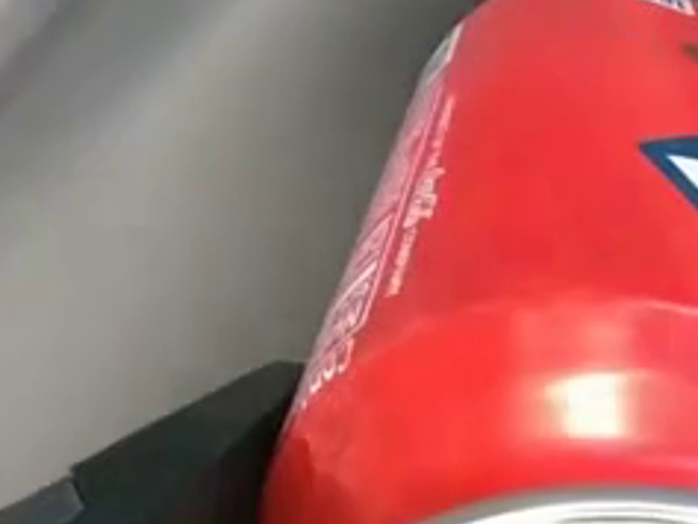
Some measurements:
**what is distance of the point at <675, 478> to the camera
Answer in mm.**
61

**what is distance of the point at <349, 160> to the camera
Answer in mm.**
204

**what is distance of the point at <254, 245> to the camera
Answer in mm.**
213

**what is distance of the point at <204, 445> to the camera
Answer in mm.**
85

